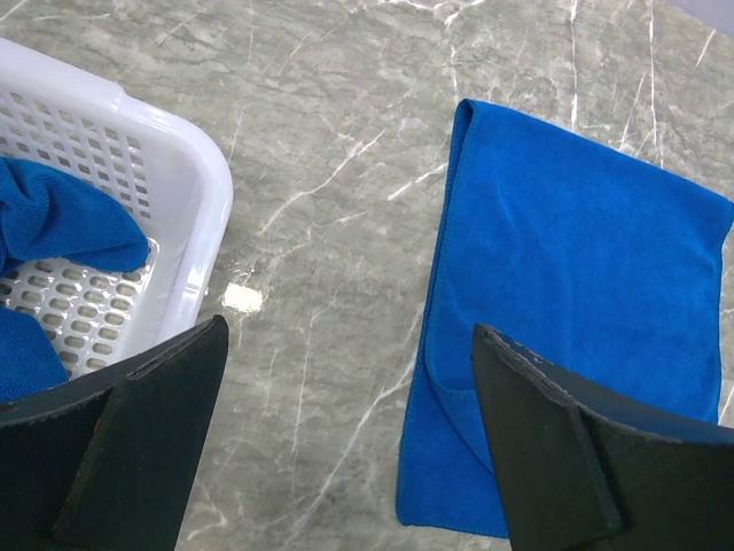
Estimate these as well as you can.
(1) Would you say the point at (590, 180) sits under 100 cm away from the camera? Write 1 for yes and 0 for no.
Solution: 1
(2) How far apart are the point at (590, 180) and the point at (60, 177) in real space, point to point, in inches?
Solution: about 16.1 in
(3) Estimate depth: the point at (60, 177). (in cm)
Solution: about 24.5 cm
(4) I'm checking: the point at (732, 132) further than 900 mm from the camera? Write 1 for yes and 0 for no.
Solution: 0
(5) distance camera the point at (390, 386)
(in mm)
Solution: about 328 mm
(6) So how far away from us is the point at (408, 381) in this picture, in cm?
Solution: about 33.2 cm
